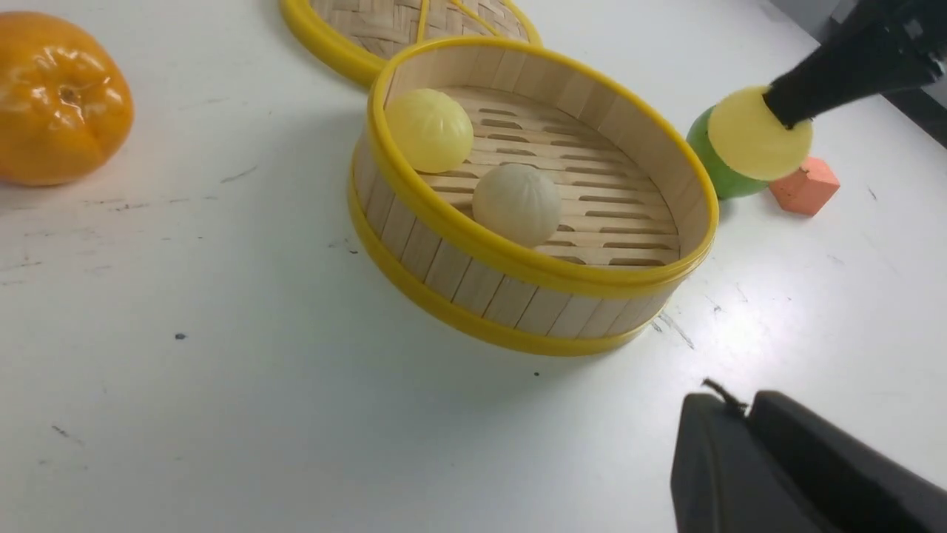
the basket physical width	194 mm
the basket camera distance	327 mm
